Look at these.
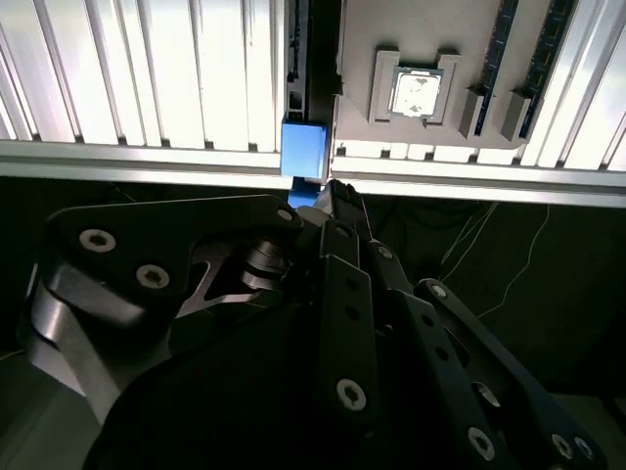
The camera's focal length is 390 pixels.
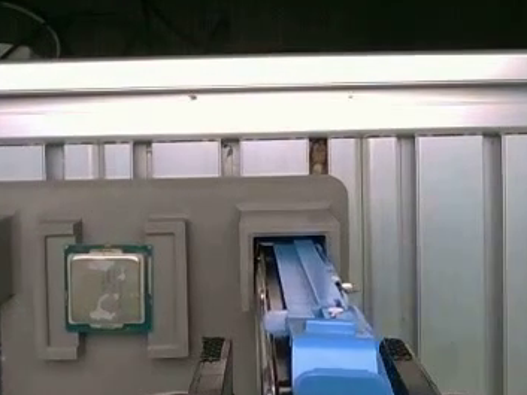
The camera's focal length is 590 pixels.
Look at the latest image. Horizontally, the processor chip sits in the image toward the left.
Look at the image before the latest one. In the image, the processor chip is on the right.
